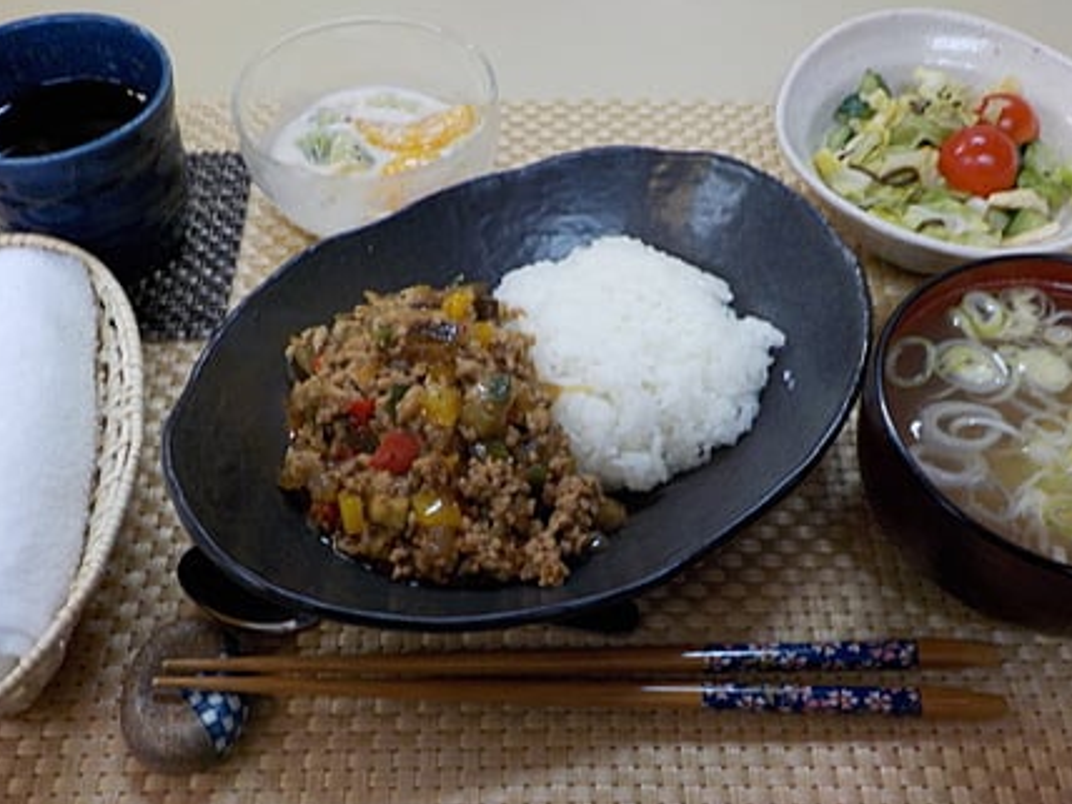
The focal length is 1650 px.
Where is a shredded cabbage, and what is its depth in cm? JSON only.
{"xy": [912, 179], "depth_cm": 58.7}
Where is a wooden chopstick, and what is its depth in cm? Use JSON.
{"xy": [619, 697], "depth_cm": 45.1}
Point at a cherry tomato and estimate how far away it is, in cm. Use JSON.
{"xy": [980, 159], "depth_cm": 58.1}
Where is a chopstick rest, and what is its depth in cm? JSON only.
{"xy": [184, 710], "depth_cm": 44.6}
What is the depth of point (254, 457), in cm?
48.7
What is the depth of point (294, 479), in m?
0.482
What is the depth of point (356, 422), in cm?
48.9
